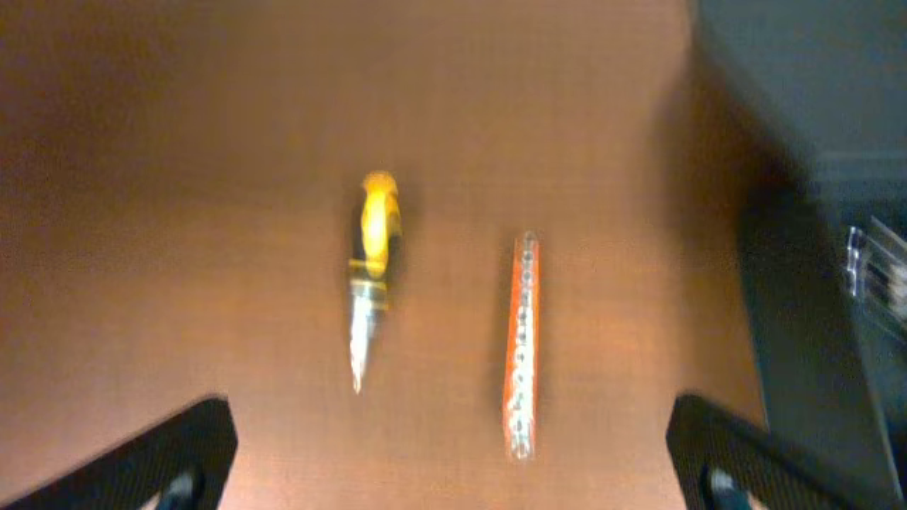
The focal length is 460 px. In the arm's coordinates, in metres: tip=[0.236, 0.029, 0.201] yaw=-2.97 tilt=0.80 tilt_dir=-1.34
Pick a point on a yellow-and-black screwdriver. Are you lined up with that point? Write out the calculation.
Yellow-and-black screwdriver: at (376, 227)
Where the gripper would land, going straight down: (472, 420)
Gap right in the picture ≈ -0.062 m
Gap up in the picture ≈ 0.120 m
Picture right, in the arm's axes = (cos(yaw), sin(yaw)) = (cos(-2.97), sin(-2.97)) = (-0.985, -0.171)
Picture up, in the arm's axes = (-sin(yaw), cos(yaw)) = (0.171, -0.985)
Move = gap right × picture right + gap up × picture up = -0.062 × (-0.985, -0.171) + 0.120 × (0.171, -0.985) = (0.082, -0.108) m
Goal = tip + move = (0.236, 0.029) + (0.082, -0.108) = (0.318, -0.079) m
Length of the move = √(0.082² + (-0.108)²) = 0.136 m
Lined up (within 0.02 m)? 0.136 ≥ 0.02, so no
